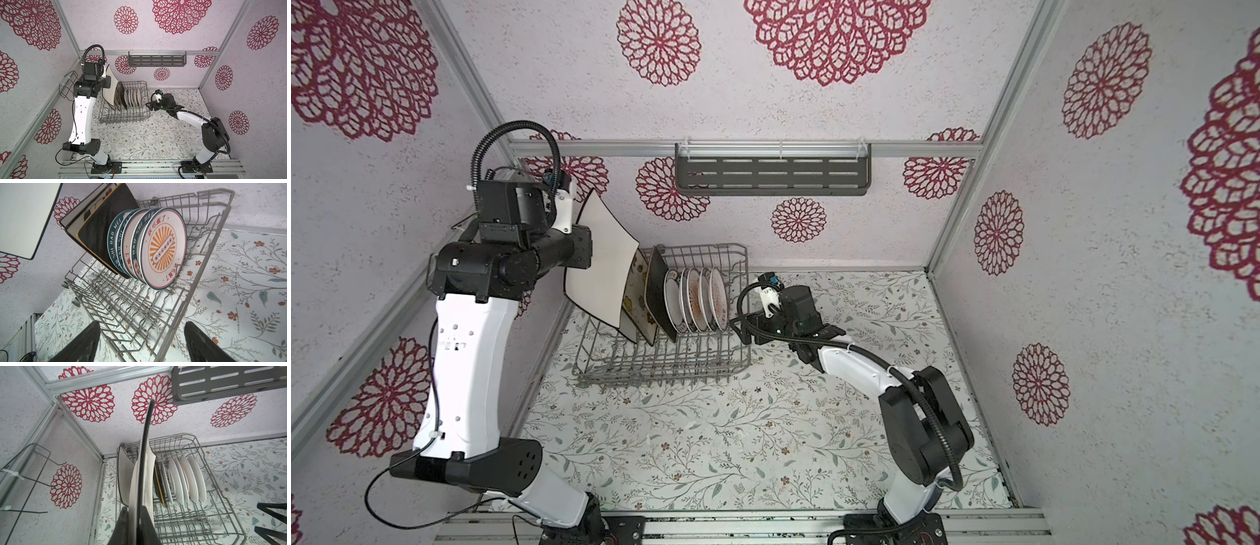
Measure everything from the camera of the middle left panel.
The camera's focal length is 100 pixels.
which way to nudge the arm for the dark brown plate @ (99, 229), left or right left
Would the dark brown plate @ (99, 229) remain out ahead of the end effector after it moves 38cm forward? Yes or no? no
